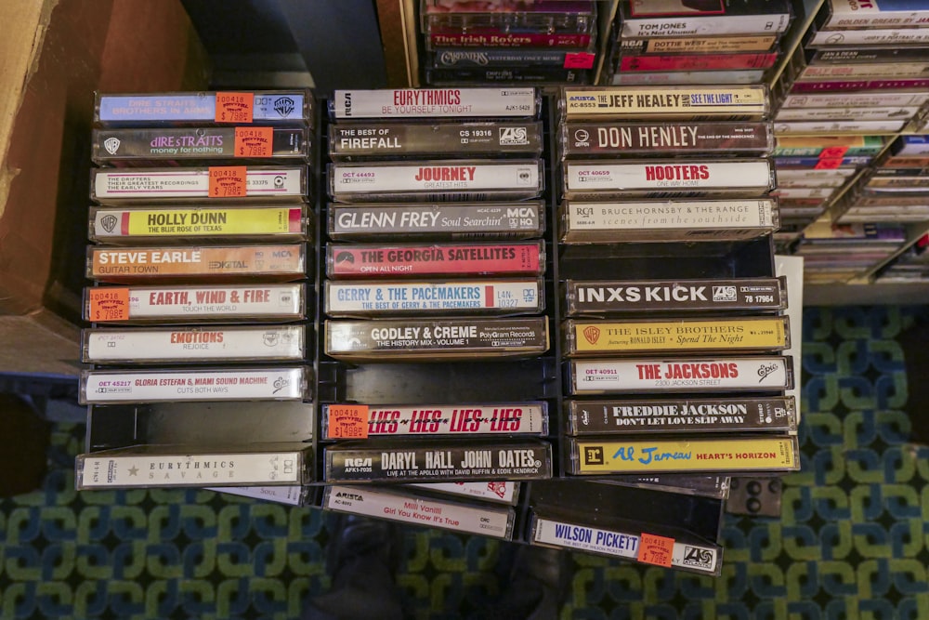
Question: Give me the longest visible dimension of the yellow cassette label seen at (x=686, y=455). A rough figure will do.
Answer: 4 in.

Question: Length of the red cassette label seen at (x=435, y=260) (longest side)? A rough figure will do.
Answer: 4 in.

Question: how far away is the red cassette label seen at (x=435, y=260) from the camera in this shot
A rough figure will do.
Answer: 14 in.

